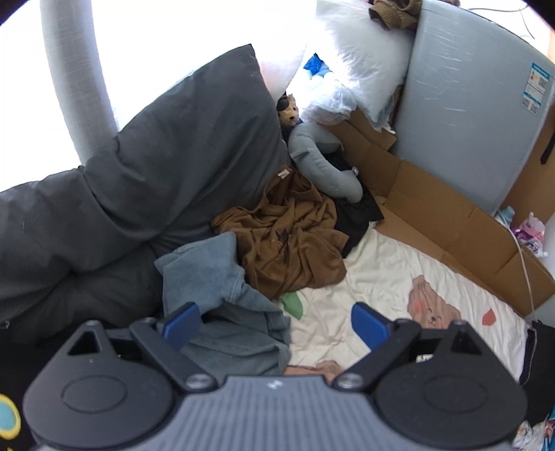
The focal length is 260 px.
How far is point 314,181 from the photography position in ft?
2.25

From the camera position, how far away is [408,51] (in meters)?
0.53

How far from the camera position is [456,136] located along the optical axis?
57.8 centimetres

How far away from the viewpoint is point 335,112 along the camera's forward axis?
69.1 centimetres

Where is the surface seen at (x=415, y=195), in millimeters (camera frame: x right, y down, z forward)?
(469, -165, 781)

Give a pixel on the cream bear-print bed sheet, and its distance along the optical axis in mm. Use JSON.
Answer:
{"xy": [381, 277], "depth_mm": 686}

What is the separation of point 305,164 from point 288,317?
0.40 metres

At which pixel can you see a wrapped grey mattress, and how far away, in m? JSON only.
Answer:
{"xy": [468, 115], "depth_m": 0.511}

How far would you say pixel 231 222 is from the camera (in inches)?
23.78

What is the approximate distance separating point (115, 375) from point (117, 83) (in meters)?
0.57

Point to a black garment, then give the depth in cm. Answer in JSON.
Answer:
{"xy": [354, 222], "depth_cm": 69.7}

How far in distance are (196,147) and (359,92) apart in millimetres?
499

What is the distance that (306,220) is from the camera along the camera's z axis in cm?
67.5

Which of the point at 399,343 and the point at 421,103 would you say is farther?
the point at 421,103

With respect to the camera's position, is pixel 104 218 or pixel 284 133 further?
pixel 284 133

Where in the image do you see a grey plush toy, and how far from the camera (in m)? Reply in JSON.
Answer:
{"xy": [322, 159], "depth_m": 0.677}

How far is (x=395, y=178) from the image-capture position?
0.81 meters

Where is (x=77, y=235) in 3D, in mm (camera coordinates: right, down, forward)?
(-358, -13, 351)

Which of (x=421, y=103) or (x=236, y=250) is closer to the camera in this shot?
(x=236, y=250)

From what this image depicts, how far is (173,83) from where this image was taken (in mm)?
462

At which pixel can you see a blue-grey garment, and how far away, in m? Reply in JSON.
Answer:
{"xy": [221, 298], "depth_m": 0.417}

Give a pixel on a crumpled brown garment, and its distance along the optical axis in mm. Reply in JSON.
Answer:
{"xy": [295, 239], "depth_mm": 656}

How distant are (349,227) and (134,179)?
0.55 meters
